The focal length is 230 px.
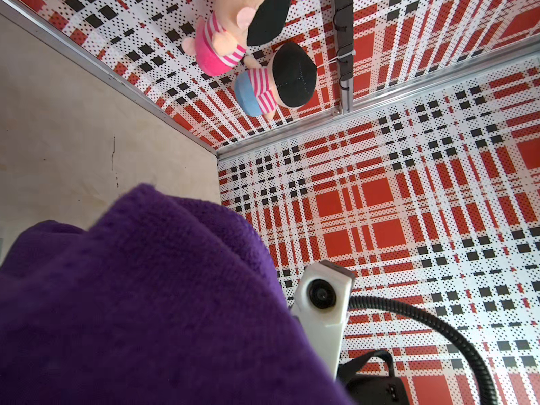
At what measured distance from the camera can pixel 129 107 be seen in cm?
47.6

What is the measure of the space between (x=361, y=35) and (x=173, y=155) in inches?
19.52

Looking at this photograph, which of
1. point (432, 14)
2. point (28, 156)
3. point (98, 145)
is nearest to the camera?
point (28, 156)

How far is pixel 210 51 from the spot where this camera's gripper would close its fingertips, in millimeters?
372

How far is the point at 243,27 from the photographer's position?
30.7 centimetres

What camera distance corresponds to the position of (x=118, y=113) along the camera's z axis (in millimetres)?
445

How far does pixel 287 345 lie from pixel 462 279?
731mm

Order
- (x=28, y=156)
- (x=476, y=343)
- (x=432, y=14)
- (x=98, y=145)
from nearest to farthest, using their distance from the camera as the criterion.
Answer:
(x=28, y=156)
(x=98, y=145)
(x=432, y=14)
(x=476, y=343)

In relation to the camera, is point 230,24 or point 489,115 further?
point 489,115

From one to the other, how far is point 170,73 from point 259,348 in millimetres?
585

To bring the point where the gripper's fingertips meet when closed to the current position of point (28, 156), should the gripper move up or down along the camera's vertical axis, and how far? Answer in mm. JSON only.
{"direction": "up", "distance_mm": 107}

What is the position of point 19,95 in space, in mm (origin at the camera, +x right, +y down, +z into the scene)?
(-337, -135, 298)

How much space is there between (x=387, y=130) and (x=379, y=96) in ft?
0.315

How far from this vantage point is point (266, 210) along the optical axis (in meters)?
0.779

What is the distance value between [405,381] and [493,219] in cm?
45.2

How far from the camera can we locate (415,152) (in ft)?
2.134

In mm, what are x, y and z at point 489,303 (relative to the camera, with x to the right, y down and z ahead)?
(534, 230, 558)

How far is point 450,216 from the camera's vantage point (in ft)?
1.988

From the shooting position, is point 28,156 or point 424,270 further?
point 424,270

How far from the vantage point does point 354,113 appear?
70.4 cm

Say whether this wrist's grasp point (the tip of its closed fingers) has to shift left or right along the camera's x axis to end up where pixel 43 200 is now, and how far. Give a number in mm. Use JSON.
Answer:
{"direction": "left", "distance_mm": 304}

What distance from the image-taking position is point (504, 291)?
552 mm

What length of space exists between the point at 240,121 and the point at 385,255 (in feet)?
1.854

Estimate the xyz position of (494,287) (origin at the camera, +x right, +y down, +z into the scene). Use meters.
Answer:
(0.547, 0.195, 0.559)

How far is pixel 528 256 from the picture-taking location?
0.545 meters

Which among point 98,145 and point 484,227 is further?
point 484,227

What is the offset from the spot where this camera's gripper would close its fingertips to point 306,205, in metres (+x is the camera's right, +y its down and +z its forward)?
(0.118, -0.042, 0.640)
